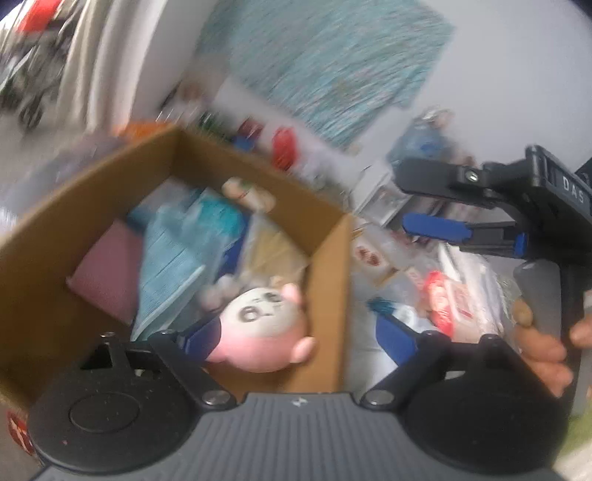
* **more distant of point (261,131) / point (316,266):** point (261,131)
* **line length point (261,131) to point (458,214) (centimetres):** 149
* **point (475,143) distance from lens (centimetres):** 151
